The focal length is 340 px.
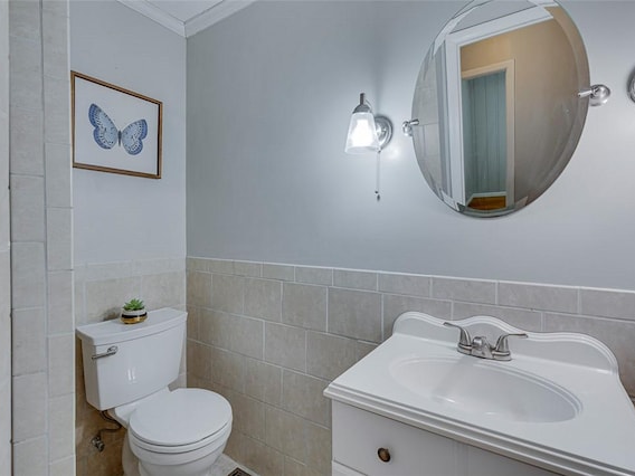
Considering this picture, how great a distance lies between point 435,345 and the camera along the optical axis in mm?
1161

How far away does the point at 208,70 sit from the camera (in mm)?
1946

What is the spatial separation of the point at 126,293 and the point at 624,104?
6.93 feet

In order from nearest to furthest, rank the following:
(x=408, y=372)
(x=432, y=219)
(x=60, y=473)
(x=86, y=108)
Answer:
(x=60, y=473) < (x=408, y=372) < (x=432, y=219) < (x=86, y=108)

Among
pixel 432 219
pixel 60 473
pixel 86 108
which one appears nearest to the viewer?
pixel 60 473

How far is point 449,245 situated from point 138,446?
1.38 metres

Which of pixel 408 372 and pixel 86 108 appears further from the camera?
pixel 86 108

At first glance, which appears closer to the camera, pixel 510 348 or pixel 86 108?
pixel 510 348

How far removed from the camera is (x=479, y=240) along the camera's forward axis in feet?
3.80

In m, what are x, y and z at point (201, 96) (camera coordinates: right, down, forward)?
(-0.67, -0.82, 1.98)

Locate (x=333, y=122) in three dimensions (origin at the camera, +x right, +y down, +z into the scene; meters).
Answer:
(0.07, -0.51, 1.49)

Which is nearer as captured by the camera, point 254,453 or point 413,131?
point 413,131

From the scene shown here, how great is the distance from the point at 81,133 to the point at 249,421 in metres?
1.61

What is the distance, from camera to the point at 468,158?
3.89 ft

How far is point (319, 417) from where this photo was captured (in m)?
1.49

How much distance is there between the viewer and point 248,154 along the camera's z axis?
178 centimetres

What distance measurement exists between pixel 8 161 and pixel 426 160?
115 centimetres

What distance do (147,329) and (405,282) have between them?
3.93ft

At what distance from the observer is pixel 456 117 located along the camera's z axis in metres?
1.21

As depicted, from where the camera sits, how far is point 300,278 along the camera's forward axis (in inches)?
61.6

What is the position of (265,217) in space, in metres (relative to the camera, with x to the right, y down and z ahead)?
(-0.26, -0.10, 1.71)

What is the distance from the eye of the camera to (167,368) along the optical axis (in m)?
1.70

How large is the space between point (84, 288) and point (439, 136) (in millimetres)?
1678
